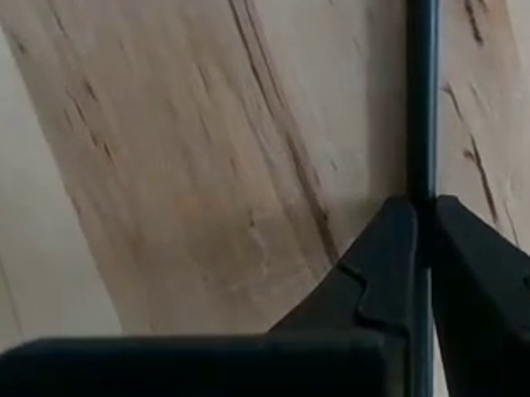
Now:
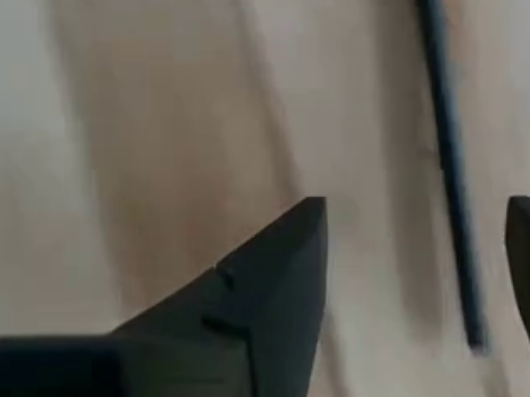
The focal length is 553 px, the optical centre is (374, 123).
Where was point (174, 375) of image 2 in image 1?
on the gripper
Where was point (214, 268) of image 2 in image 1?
on the gripper
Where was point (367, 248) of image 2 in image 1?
hidden
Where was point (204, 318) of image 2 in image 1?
on the gripper
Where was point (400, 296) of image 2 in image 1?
hidden
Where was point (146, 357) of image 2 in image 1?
on the gripper
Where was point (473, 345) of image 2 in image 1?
out of view
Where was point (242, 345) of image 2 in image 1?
on the gripper
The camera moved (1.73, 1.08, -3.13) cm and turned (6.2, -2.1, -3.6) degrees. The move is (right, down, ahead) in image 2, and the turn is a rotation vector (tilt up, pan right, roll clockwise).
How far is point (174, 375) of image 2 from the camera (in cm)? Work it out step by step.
Same point in image 1: it moves with the camera, so can't triangulate
Depth by eye ~ 4.0 cm
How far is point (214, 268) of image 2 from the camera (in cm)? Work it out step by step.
Same point in image 1: it moves with the camera, so can't triangulate
Depth by eye ~ 7.3 cm
